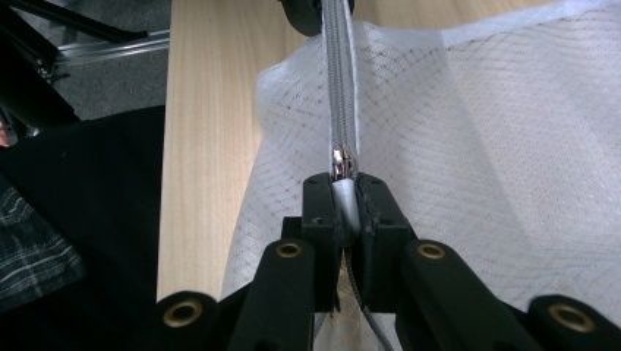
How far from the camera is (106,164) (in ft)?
0.72

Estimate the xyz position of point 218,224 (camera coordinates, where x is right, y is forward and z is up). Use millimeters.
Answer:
(-47, 166, -26)

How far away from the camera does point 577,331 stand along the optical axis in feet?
0.16

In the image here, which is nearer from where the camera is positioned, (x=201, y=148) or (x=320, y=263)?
(x=320, y=263)

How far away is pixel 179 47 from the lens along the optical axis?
0.21m

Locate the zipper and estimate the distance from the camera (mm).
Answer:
(337,81), 104 mm

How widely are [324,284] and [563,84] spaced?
0.590 feet

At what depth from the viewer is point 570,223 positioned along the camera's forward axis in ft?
0.47

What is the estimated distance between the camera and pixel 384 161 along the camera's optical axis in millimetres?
163

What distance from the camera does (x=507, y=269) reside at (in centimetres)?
13.9

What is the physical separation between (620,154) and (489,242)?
7.9 cm

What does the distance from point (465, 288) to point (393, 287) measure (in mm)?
21

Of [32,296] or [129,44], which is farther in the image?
[129,44]

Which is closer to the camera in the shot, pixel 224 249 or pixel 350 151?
pixel 350 151

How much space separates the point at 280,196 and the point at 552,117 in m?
0.15

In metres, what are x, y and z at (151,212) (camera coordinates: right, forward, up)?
(-0.110, 0.219, -0.026)

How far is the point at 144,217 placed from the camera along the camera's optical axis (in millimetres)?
218

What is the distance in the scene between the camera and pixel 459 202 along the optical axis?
0.500 feet
